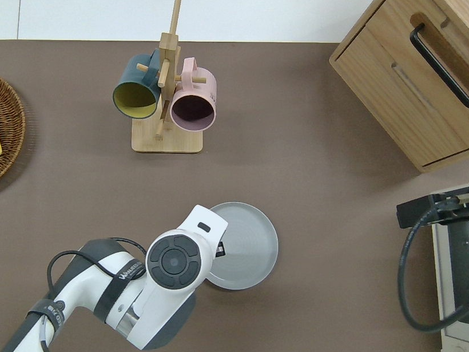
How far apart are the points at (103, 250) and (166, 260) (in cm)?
10.5
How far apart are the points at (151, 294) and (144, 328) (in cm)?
5.1
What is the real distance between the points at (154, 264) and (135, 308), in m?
0.07
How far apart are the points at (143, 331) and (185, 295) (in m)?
0.07
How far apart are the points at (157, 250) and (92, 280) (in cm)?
10.3
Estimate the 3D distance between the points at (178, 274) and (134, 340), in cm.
12.4
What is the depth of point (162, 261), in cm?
50.1
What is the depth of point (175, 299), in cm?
51.0
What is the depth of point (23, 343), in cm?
44.3
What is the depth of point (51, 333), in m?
0.47
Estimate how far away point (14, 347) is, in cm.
43.8
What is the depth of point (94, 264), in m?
0.54
